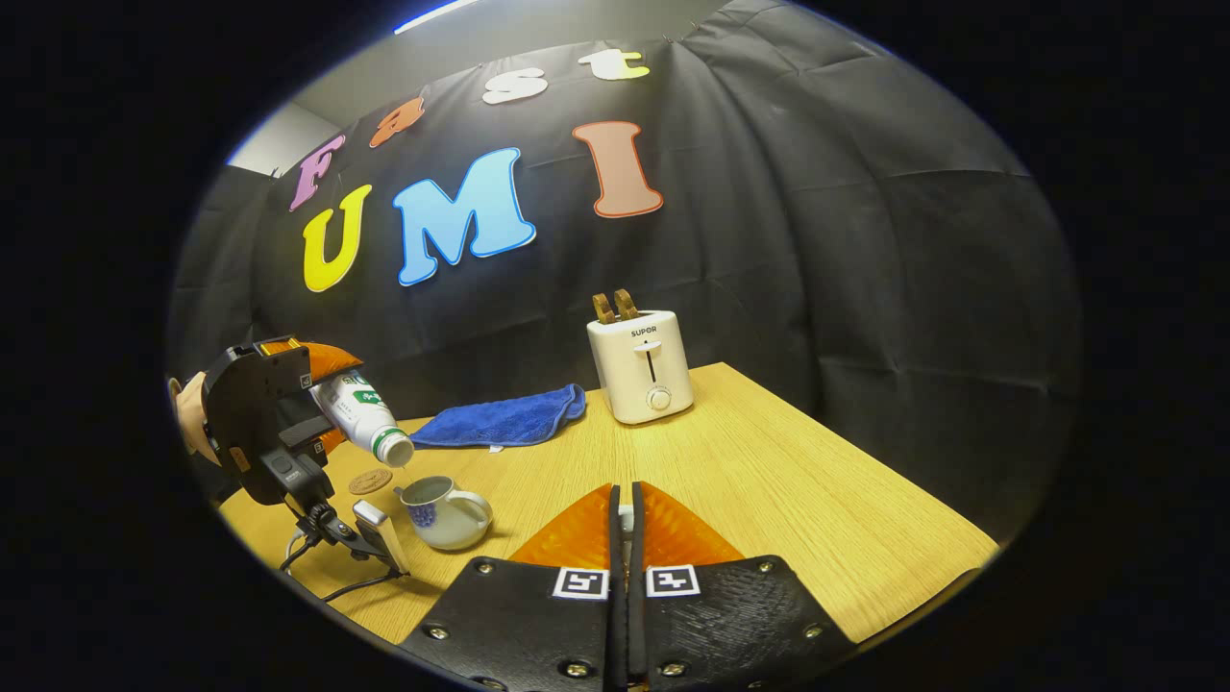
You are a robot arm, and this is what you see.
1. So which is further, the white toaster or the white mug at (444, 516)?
The white toaster
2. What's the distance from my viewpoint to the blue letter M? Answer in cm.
57.5 centimetres
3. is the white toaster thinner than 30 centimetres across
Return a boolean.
True
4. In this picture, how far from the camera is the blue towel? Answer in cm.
46.6 centimetres
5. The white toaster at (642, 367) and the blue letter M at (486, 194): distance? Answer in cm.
58.1 centimetres
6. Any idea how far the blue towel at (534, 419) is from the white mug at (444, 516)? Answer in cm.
28.2 centimetres
